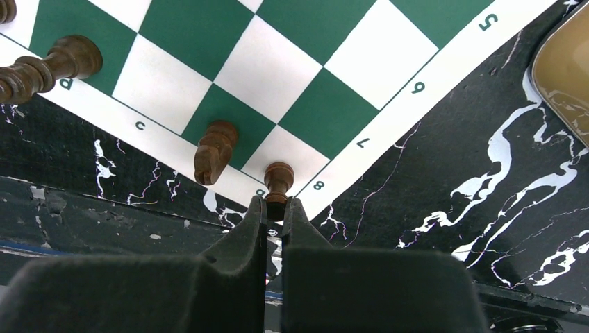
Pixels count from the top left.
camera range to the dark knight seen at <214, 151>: 0.132 m.
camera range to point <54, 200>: 0.192 m.
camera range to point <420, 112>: 0.150 m.
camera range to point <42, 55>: 0.136 m.
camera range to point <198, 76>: 0.141 m.
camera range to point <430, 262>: 0.033 m.
